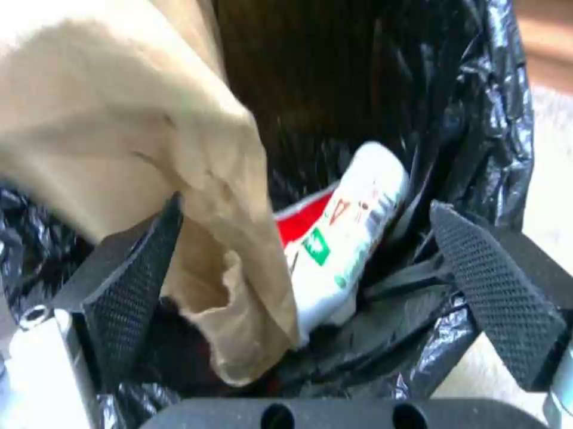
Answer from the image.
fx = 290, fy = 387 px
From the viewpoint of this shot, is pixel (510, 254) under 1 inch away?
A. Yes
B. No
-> B
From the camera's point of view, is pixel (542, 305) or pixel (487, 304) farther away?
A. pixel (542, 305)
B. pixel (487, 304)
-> B
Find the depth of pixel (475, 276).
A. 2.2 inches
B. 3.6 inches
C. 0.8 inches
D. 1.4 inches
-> B
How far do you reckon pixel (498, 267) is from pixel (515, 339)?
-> 0.6 inches
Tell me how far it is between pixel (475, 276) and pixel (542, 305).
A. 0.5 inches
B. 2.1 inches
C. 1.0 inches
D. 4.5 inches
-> C
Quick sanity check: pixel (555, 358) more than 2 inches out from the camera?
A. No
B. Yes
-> B
